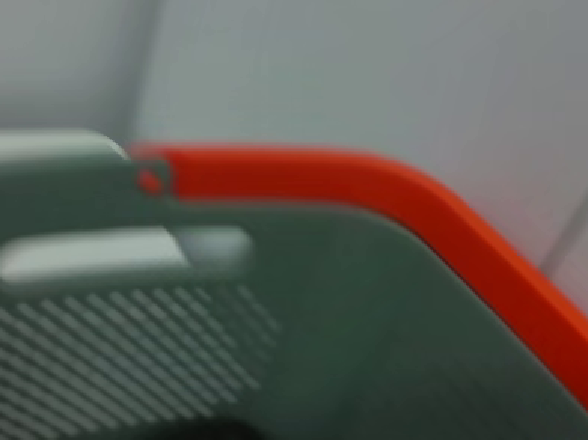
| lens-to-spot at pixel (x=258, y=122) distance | 58 centimeters |
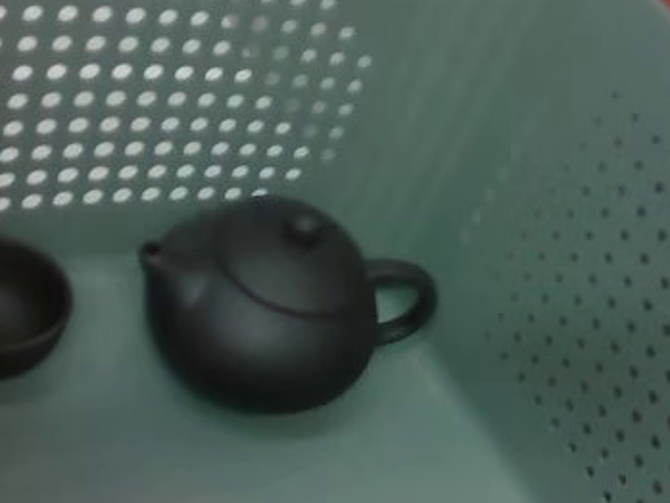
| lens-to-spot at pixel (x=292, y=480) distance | 38 centimeters |
